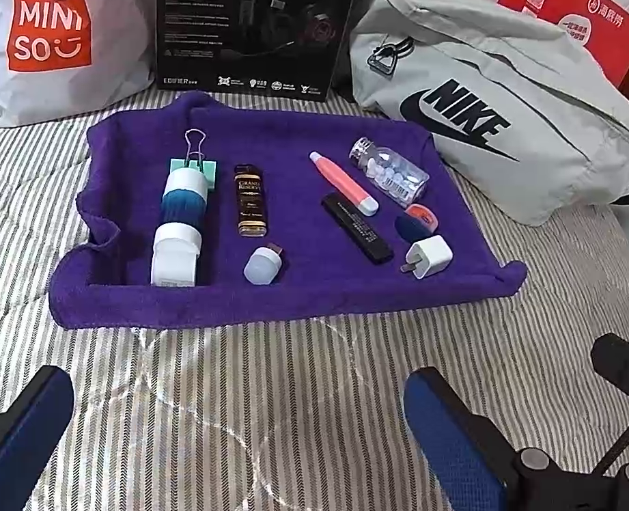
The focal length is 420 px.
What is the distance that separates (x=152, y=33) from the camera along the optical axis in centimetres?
39.5

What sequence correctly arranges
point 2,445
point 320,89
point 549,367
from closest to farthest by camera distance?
1. point 2,445
2. point 549,367
3. point 320,89

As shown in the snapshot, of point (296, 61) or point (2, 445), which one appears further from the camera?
point (296, 61)

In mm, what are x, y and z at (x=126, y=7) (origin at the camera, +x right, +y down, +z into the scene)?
(-171, -241, 322)

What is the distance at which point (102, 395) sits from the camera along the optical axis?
239mm

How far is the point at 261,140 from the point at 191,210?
13.5 cm

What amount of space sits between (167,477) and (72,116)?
0.382 metres

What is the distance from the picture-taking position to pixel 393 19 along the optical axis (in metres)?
0.397

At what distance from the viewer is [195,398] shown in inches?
10.08

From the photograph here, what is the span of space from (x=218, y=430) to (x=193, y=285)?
10.1cm

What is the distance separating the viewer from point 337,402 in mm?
278

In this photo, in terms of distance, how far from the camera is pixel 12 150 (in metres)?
0.340

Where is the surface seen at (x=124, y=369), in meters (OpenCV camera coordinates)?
(-0.126, 0.078, 0.254)

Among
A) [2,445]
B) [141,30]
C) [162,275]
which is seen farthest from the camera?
[141,30]

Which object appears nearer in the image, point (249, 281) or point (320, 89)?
point (249, 281)

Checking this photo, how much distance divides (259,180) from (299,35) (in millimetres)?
184

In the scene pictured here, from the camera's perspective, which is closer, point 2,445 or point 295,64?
point 2,445

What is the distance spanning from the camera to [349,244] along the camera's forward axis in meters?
0.360

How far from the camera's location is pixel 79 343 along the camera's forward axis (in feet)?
0.834

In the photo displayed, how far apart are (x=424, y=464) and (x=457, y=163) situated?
318 mm

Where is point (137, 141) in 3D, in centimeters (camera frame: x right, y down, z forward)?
(-16.1, -10.7, 35.4)

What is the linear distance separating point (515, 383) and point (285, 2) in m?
0.423

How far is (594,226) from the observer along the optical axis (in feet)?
1.651
